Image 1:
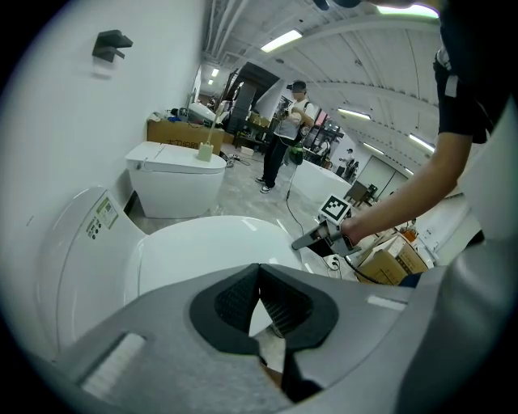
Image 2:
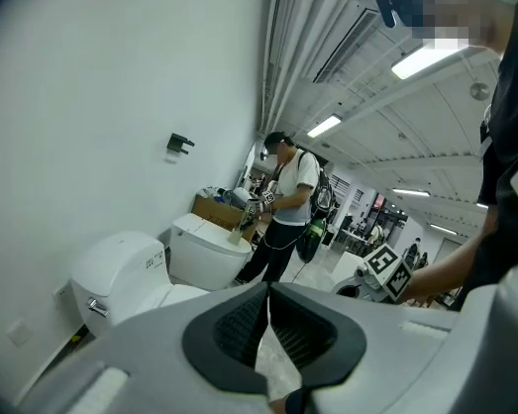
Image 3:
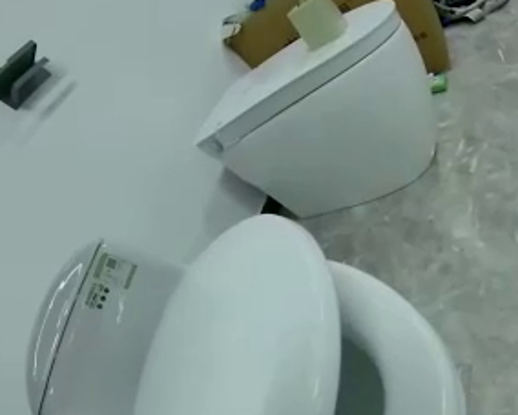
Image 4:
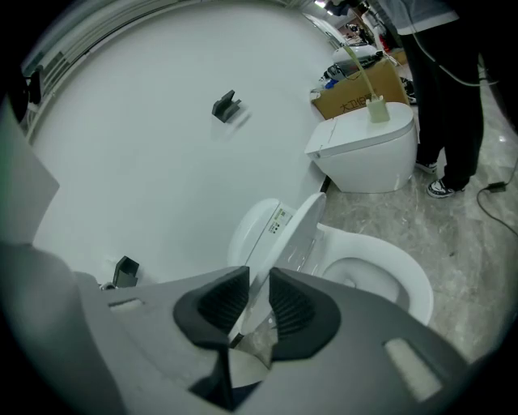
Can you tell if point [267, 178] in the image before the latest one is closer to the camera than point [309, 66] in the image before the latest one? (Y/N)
N
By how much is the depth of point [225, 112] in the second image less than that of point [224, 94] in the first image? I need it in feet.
7.2 feet
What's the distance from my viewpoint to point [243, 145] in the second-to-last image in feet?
roughly 2.9 feet
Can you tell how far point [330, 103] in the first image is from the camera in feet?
roughly 10.5 feet
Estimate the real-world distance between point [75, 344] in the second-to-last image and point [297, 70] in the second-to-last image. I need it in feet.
roughly 2.5 feet
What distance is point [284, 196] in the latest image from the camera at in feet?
roughly 2.9 feet
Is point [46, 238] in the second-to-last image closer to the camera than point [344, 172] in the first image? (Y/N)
Y
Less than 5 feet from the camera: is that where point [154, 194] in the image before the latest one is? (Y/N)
Y
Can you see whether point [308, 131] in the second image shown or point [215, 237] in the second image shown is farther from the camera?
point [308, 131] in the second image shown
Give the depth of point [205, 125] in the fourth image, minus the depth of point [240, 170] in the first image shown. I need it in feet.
-5.3 feet
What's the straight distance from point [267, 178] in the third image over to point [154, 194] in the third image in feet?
roughly 1.3 feet
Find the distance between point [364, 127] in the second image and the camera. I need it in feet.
roughly 7.6 feet
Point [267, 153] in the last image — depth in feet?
roughly 2.6 feet
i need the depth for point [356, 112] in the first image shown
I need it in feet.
roughly 8.9 feet
